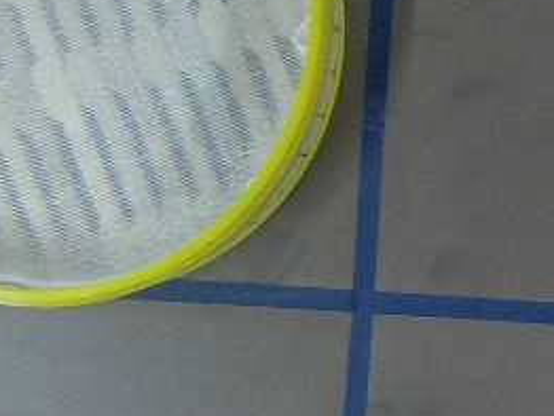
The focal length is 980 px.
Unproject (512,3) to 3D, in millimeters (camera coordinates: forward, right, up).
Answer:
(419, 102, 90)

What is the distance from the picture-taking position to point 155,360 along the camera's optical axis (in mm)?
447

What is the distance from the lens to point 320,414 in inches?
17.23

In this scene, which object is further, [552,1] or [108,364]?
[108,364]

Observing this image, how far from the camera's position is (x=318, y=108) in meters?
0.39

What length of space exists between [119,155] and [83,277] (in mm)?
53

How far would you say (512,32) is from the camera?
42.0 centimetres

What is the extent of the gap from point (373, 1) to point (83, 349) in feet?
0.66

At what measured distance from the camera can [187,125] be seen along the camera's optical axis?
415 millimetres

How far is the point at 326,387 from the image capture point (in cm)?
43.7

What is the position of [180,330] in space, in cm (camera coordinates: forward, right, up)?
(44.5, -4.2, -5.5)

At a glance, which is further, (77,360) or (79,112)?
(77,360)

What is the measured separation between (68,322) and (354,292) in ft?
0.42

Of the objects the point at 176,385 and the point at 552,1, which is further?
the point at 176,385

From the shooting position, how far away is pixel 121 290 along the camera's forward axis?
383 mm

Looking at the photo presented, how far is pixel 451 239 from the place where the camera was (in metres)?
0.43

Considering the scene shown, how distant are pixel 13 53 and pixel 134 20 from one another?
0.05 metres

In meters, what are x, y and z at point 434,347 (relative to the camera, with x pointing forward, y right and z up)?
(0.430, 0.070, -0.062)

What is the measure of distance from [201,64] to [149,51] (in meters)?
0.02

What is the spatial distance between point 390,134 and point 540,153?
67mm

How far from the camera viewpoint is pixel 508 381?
16.77 inches
